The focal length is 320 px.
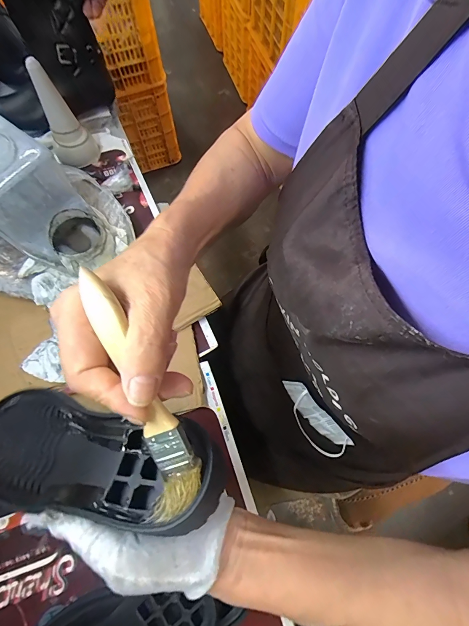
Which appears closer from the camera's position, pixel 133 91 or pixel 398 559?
pixel 398 559

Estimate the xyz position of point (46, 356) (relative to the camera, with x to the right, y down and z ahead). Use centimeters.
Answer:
(-23.2, 5.3, 39.4)

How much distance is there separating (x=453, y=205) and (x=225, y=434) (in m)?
0.33

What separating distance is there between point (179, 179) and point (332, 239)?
5.094 feet

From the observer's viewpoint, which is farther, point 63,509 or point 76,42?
point 76,42

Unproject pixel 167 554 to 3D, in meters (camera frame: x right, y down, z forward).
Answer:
(-0.039, 0.141, 0.186)

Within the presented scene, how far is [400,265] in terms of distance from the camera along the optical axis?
187 mm

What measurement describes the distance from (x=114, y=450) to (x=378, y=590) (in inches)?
7.69

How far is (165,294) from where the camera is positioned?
0.18m

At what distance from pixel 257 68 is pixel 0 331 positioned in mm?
1512

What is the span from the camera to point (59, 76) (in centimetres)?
51.1

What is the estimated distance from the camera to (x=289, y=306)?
0.768 ft

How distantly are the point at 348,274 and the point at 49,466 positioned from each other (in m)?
0.26

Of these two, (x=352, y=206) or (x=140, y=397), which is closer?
(x=140, y=397)

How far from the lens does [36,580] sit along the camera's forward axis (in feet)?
1.13

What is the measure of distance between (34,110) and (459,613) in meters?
0.82

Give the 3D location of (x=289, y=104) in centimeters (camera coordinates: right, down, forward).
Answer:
(4.9, -18.6, 28.4)

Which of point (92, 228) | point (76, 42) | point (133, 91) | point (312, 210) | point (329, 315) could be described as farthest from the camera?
point (133, 91)

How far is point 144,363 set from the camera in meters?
0.16

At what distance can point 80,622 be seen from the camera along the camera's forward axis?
0.31m

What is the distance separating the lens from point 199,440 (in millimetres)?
197

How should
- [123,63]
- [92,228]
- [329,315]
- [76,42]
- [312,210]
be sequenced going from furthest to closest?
[123,63] → [76,42] → [92,228] → [312,210] → [329,315]

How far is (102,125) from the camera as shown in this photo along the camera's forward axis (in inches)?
23.52
